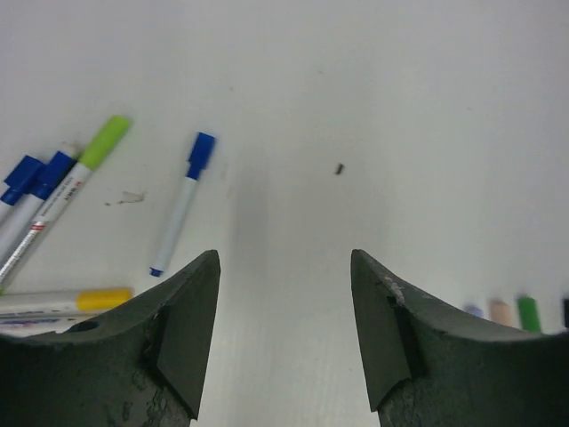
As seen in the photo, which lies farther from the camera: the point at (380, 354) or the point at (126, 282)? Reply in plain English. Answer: The point at (126, 282) lies farther out.
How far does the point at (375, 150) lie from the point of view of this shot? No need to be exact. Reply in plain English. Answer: Roughly 274 mm from the viewpoint.
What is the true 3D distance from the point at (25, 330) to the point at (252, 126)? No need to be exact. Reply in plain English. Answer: About 199 mm, straight-line.
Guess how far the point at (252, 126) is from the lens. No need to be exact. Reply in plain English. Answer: The point at (252, 126) sits about 261 mm away.
